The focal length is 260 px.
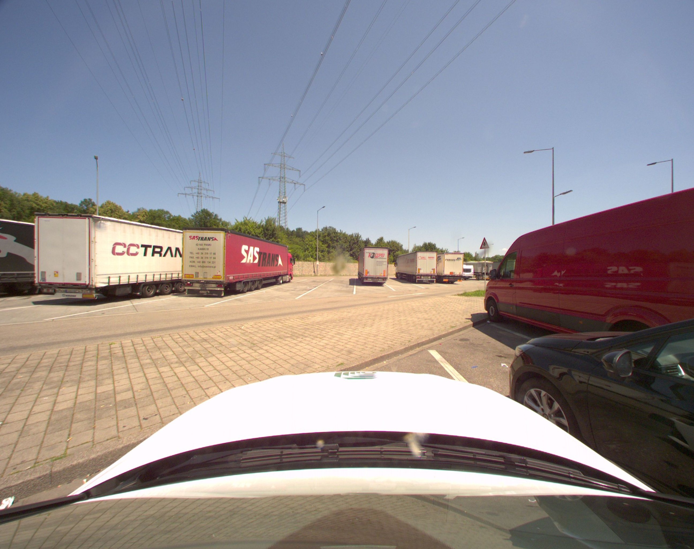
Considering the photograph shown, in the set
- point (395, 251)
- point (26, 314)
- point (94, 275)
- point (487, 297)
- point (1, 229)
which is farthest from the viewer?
point (395, 251)

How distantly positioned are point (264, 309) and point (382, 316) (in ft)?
17.5

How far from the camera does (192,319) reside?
28.3 ft

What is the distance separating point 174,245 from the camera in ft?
53.9

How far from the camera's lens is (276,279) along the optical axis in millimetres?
25531

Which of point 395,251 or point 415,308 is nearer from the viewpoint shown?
point 415,308

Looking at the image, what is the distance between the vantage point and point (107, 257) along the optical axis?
1212 centimetres

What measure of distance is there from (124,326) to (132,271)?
7.78m

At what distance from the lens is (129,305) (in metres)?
12.0

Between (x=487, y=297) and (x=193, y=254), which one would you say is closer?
(x=487, y=297)

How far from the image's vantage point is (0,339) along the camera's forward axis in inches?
243

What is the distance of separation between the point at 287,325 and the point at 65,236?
1219 cm

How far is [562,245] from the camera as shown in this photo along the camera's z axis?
515cm

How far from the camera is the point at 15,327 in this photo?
7604mm

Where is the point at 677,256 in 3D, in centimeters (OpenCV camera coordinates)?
(398, -20, 318)

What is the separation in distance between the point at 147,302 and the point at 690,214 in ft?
58.2

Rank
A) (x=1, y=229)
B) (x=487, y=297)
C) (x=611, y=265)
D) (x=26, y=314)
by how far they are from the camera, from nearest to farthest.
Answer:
(x=611, y=265), (x=487, y=297), (x=26, y=314), (x=1, y=229)

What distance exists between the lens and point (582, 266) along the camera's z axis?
4587 mm

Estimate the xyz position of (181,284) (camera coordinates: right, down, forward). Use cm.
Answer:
(-1140, 75, 1741)

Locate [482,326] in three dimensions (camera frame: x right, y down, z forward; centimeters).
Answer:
(367, 149, 731)

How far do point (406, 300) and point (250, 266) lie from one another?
11.4 m

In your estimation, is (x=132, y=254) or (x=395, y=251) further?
(x=395, y=251)

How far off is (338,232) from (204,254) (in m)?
43.8
